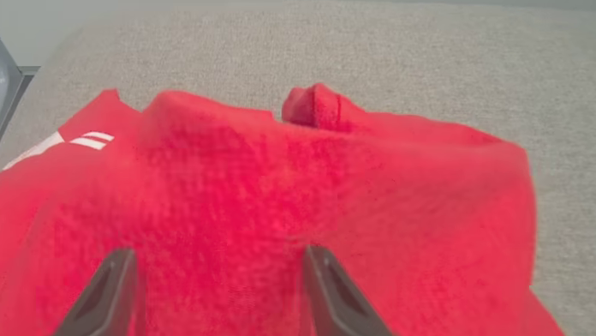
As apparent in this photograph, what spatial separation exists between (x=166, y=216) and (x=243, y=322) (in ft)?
0.110

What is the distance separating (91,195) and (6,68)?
70.6 centimetres

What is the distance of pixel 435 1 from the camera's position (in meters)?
0.615

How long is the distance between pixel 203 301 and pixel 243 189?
30 millimetres

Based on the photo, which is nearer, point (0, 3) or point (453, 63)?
point (453, 63)

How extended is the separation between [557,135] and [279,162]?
216 millimetres

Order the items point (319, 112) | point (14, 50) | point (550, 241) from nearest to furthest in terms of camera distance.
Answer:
point (319, 112) < point (550, 241) < point (14, 50)

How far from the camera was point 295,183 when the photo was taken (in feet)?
0.346

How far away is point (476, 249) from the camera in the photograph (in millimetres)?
128

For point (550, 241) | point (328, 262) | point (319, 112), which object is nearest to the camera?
point (328, 262)

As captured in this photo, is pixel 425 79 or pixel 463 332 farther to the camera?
pixel 425 79

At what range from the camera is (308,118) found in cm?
17.8

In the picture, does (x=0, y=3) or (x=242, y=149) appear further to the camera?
(x=0, y=3)

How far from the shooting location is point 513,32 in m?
0.330

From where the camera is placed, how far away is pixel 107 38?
323 millimetres

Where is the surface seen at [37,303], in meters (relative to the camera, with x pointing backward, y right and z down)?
(-0.107, -0.075, 0.038)

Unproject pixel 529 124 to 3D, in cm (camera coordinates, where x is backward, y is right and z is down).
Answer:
(-26.5, 13.0, -2.3)

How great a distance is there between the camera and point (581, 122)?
27.0 cm

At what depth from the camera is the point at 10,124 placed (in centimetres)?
27.2

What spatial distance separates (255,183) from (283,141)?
0.041 feet

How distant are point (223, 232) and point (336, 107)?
85 millimetres

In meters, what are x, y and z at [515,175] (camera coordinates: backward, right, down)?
(-0.139, 0.065, 0.003)

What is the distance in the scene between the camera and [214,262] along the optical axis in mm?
101
